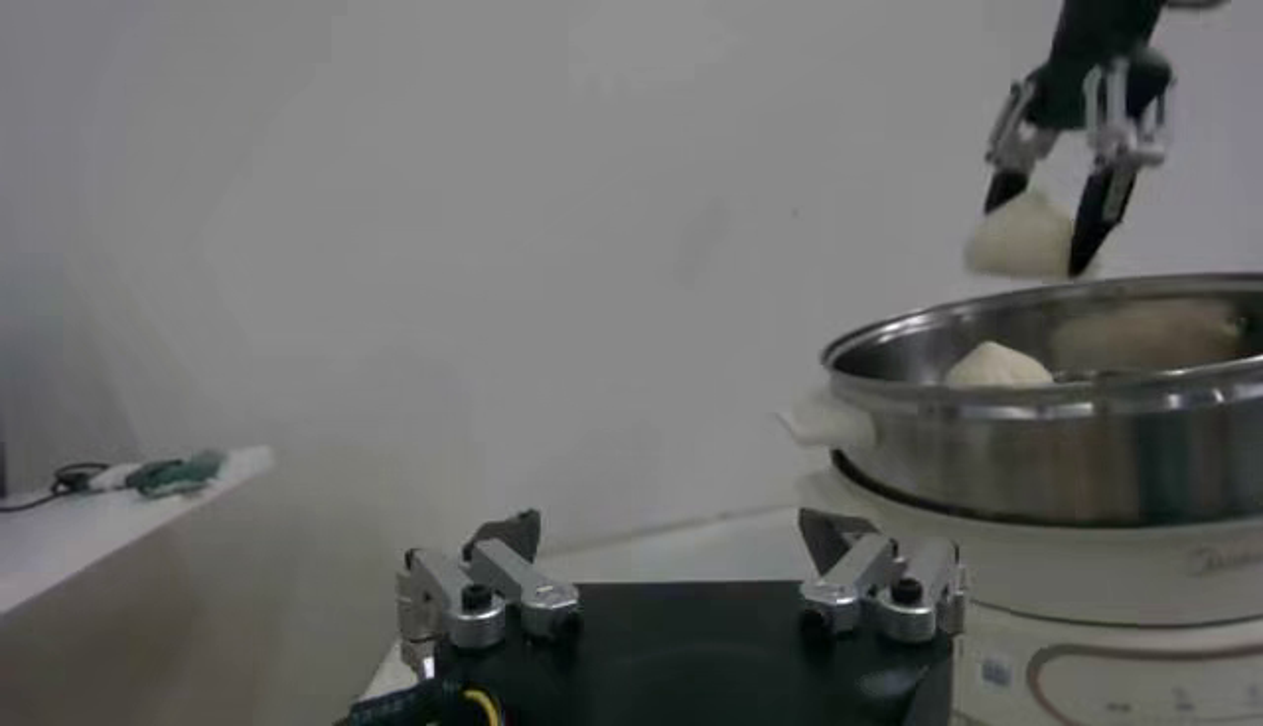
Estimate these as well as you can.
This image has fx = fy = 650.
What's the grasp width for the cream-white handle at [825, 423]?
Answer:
6.4 centimeters
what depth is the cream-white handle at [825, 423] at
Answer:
40.6 centimeters
